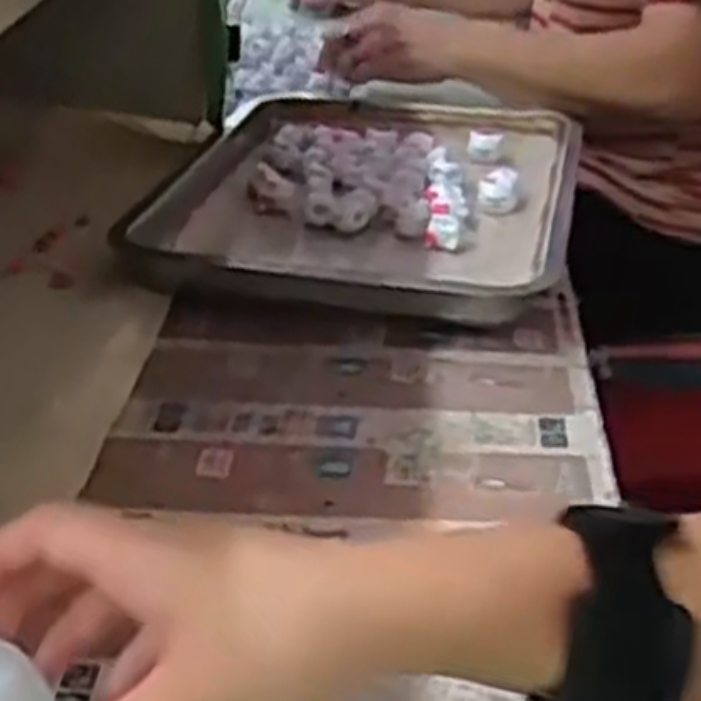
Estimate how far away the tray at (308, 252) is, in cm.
75.8
